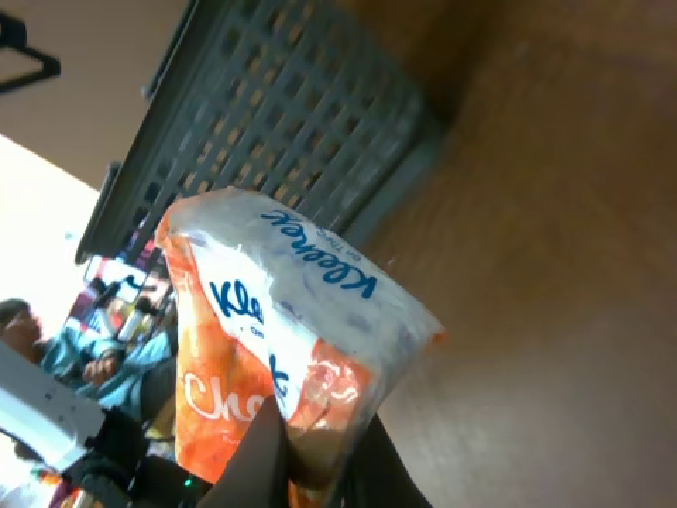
Does point (89, 72) appear closer to the camera than point (330, 302) in this picture? True or false? False.
Of point (666, 388) and point (110, 477), which lies nearer to the camera? Point (666, 388).
Depth estimate for point (350, 401), please. Use cm. 6.6 cm.
From this vantage point, how far off is point (356, 72), in cm? 45.3 cm.
What's the z-distance of point (590, 446) from the camera, in cm? 20.8 cm.
How far is point (356, 72) to point (110, 477), in cm? 50.1 cm.
